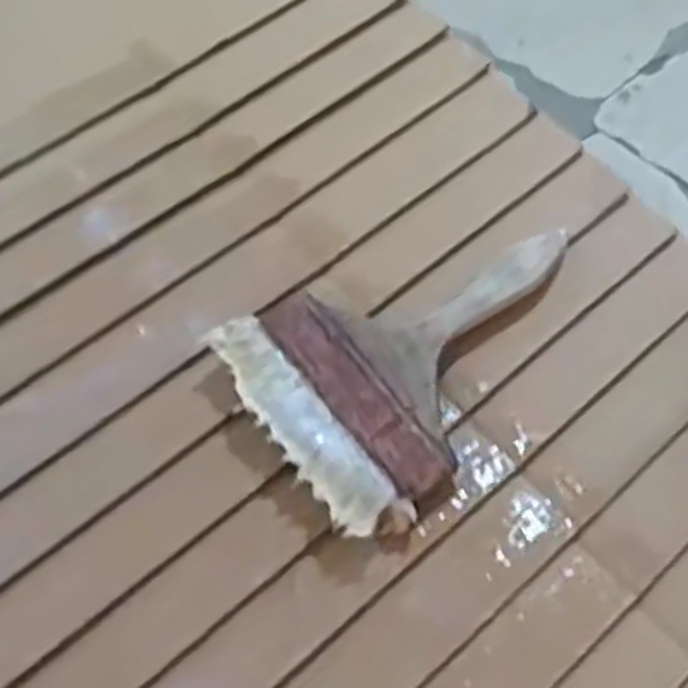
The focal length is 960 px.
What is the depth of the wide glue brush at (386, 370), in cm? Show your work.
Edge pixels: (204, 339), (566, 248)
Physical size across the line of sight ≈ 19.9 cm
Size in pixels = sqrt((566 - 204)^2 + (339 - 248)^2) = 373 px
Distance = focal length * physical size / size in pixels = 960 * 19.9 / 373 = 51.2 cm
